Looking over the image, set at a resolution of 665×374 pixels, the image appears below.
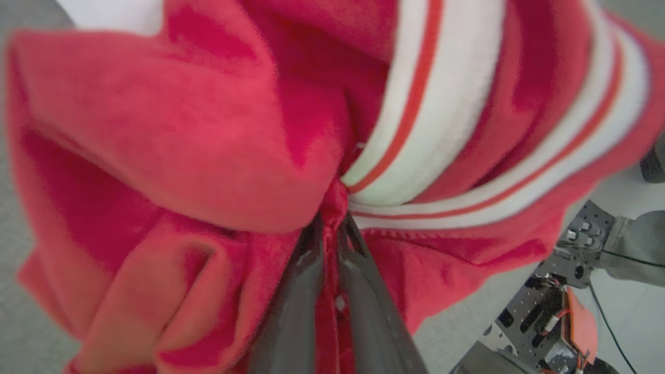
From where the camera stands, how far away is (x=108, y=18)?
8.5cm

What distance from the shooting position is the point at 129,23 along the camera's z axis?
0.09 m
